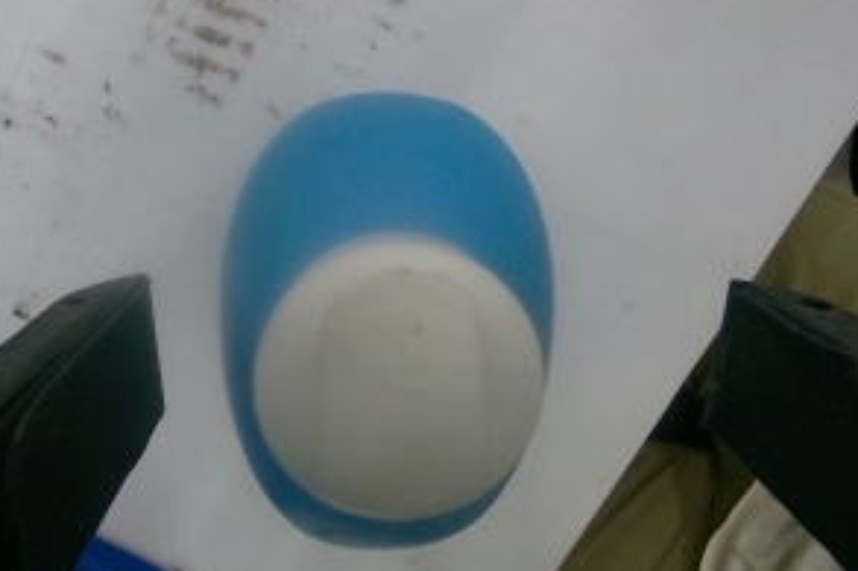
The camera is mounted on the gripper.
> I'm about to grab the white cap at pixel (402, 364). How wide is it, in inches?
Something like 1.2 in.
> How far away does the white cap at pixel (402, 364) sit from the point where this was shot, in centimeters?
Close to 6.0 cm.
